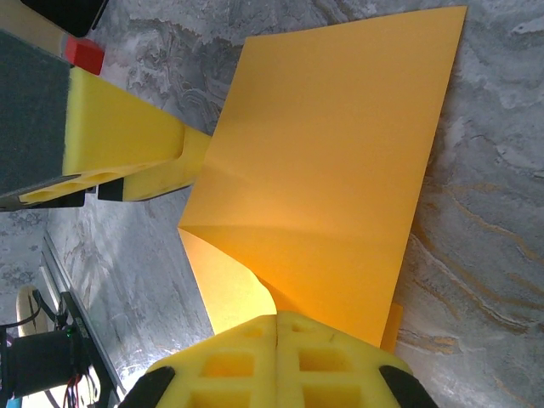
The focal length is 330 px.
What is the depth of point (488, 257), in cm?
10.1
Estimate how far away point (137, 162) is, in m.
0.117
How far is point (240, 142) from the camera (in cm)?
16.2
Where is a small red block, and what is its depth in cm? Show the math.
Pixel: (82, 51)
Edges: (65, 45), (102, 61)
Span in pixels = √((102 - 65)² + (61 - 45)²) = 40 px
True span ≈ 4.9 cm
Depth = focal length × true span / span in pixels = 330 × 4.9 / 40 = 40.4 cm
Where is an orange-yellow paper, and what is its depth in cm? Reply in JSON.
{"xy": [303, 200], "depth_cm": 13.7}
